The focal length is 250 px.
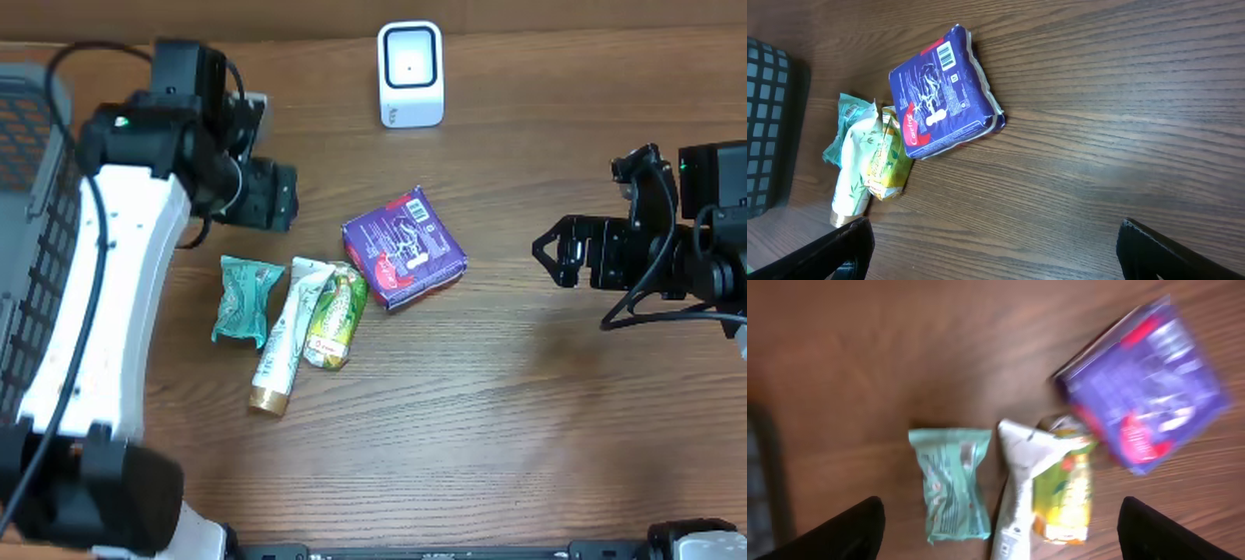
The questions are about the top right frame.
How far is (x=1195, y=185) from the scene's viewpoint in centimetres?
22.4

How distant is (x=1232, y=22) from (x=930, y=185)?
37.5 cm

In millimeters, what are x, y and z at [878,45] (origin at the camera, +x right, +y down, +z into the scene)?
(-201, -162, 439)

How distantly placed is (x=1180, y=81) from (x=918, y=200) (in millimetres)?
352

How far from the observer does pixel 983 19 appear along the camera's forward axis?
34.1 cm

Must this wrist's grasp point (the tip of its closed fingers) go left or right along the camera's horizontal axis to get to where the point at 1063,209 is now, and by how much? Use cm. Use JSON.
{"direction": "right", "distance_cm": 7.7}

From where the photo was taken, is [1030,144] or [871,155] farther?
[871,155]

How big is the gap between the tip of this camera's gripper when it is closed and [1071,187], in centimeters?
20.0

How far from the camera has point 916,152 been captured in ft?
1.013

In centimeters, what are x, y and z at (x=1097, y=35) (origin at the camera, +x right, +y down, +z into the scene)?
(11.2, -11.2, 27.1)

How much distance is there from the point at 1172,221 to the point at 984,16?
12.58 inches

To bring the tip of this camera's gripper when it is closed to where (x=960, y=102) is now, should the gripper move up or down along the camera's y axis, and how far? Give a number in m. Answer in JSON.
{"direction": "up", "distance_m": 0.075}

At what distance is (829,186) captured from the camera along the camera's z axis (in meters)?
0.484

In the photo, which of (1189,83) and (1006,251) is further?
(1006,251)

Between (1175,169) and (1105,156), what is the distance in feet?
0.200

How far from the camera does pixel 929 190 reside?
36.7cm

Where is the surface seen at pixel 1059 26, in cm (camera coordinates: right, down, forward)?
(7.6, -13.0, 29.1)

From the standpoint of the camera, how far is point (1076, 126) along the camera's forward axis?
0.905 ft

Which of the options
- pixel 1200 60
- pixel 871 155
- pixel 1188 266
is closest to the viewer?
pixel 1188 266

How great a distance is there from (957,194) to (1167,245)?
0.967 ft

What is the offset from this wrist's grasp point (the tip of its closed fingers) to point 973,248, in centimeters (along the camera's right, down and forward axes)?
(-2.6, 10.8, 23.3)

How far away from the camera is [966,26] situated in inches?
13.90

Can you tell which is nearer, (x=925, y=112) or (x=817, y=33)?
(x=925, y=112)

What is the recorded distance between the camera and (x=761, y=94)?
1.517 ft

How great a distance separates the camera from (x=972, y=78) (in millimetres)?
284

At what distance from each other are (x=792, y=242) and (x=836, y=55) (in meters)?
0.408

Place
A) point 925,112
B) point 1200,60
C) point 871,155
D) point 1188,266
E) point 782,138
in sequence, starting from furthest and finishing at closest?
point 782,138 → point 871,155 → point 925,112 → point 1200,60 → point 1188,266
